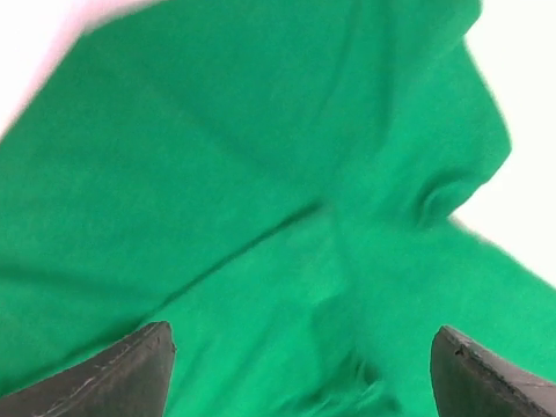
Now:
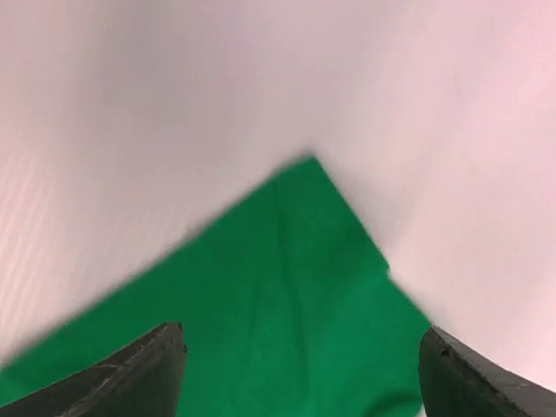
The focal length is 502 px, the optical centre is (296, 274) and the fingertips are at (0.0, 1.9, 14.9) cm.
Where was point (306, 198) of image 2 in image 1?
out of view
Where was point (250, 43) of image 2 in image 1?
out of view
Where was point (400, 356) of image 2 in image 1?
[462, 128]
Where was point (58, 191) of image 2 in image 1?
out of view
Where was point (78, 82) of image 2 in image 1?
out of view
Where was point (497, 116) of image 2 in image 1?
out of view
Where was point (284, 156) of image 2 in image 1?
out of view
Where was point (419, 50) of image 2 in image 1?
out of view
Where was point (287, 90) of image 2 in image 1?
out of view
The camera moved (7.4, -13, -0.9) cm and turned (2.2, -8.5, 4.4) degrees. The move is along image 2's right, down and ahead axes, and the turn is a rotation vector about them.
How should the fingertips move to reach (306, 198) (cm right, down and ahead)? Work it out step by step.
In image 1: out of view, so can't triangulate
Depth by eye ≈ 24.6 cm
Right of the camera = (x − centre x) × depth ÷ focal length = (306 − 296) × 24.6 ÷ 502 = 0.5 cm
Down from the camera = (y − centre y) × depth ÷ focal length = (198 − 274) × 24.6 ÷ 502 = -3.7 cm
From the fingertips = (right, down, depth) − fingertips = (0.5, -3.7, 24.6) − (0.0, 1.9, 14.9) = (0.5, -5.6, 9.7) cm
Is that point where the fingertips would close? no
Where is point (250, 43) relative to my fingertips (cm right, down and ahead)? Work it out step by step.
In image 1: out of view, so can't triangulate
Depth by eye ≈ 22.1 cm
Right of the camera = (x − centre x) × depth ÷ focal length = (250 − 296) × 22.1 ÷ 502 = -2.0 cm
Down from the camera = (y − centre y) × depth ÷ focal length = (43 − 274) × 22.1 ÷ 502 = -10.2 cm
From the fingertips = (right, down, depth) − fingertips = (-2.0, -10.2, 22.1) − (0.0, 1.9, 14.9) = (-2.0, -12.1, 7.2) cm
Is that point where the fingertips would close? no
